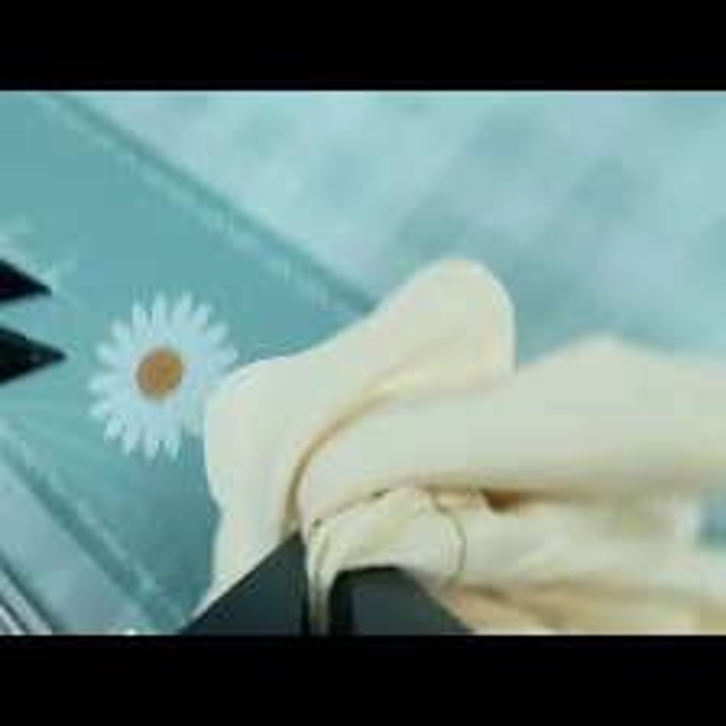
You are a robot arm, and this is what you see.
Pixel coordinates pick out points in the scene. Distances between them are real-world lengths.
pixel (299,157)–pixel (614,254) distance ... 9.0 inches
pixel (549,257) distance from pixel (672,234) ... 2.6 inches
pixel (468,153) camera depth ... 18.9 inches
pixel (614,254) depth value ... 16.9 inches
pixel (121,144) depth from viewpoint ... 23.6 inches
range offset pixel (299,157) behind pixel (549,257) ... 3.5 inches
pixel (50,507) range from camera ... 21.4 inches
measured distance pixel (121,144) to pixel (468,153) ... 11.2 inches
